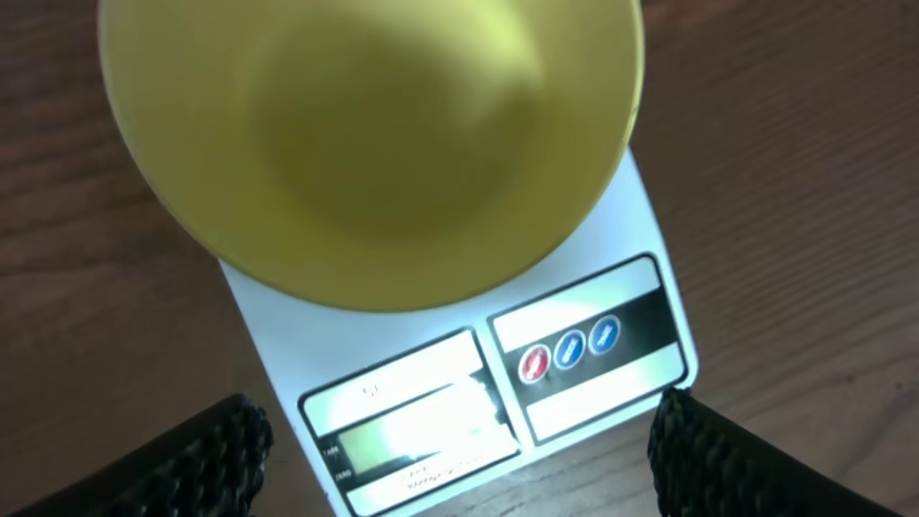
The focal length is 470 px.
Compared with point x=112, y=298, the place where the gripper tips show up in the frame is lower.
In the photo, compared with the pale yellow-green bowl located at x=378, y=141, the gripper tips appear lower.
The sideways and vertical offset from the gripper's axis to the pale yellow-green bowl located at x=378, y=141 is 26 millimeters left and 41 millimeters up.
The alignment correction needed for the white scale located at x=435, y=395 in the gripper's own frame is 9 millimeters left and 47 millimeters down.
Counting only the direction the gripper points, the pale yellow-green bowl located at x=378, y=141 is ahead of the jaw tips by 76 millimeters.
